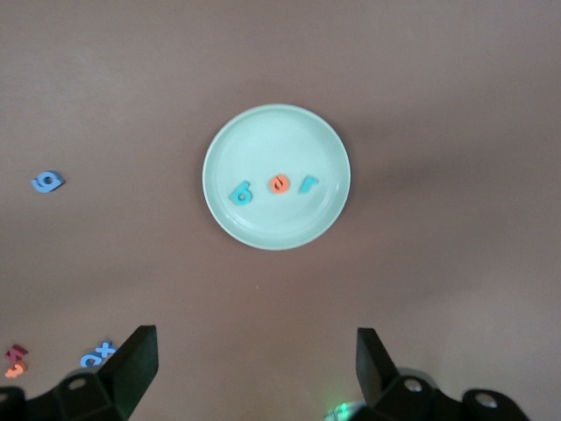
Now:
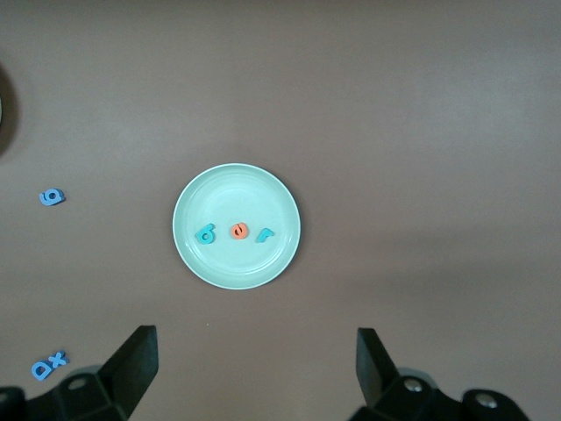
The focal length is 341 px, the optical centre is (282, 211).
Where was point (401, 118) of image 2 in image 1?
[457, 17]
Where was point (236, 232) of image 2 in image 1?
[276, 186]
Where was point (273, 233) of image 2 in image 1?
[318, 181]
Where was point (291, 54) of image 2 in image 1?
out of view
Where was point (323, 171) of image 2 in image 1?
[368, 98]
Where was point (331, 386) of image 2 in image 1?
[391, 322]
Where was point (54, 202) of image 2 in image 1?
[53, 187]
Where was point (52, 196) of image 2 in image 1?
[47, 180]
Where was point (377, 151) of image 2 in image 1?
[429, 64]
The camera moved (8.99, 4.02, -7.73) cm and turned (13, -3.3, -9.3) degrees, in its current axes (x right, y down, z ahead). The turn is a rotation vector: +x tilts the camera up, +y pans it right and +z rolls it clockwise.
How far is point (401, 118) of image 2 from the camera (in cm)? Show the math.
Match in image 1: (457, 17)
Lens distortion: small
With the camera's turn undone = (457, 17) rotated by (-13, 3.3, 9.3) degrees = (488, 134)
Shift in x = 488 − 401 = 87 px
Pixels from centre = 488 − 282 = 206 px
Depth = (focal length × move right − pixels from centre × move ahead) ÷ shift = (341 × 8.99 − 206 × (-7.73)) ÷ 87 = (3065.59 − (-1592.38)) ÷ 87 = 4657.97 ÷ 87 = 53.5 cm
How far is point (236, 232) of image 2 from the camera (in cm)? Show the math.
Match in image 1: (276, 186)
Lens distortion: small
With the camera's turn undone = (276, 186) rotated by (-13, 3.3, 9.3) degrees = (294, 264)
Shift in x = 294 − 236 = 58 px
Pixels from centre = 294 − 282 = 12 px
Depth = (focal length × move right − pixels from centre × move ahead) ÷ shift = (341 × 8.99 − 12 × (-7.73)) ÷ 58 = (3065.59 − (-92.76)) ÷ 58 = 3158.35 ÷ 58 = 54.5 cm
